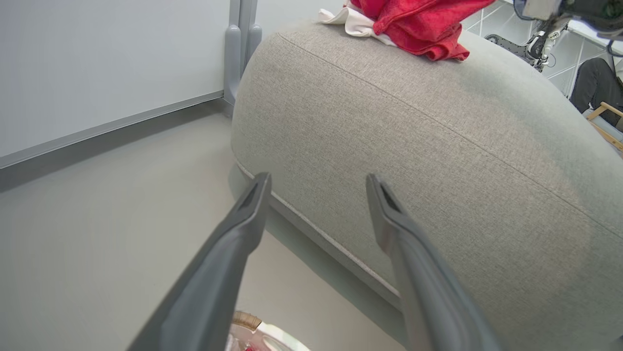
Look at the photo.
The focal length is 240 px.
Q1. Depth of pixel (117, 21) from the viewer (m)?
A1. 0.350

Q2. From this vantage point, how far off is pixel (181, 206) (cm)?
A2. 43.6

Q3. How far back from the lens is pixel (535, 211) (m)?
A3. 0.208

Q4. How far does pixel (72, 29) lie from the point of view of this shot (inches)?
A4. 12.2

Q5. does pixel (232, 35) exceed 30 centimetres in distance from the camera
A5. yes

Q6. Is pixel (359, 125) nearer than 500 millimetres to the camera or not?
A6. yes

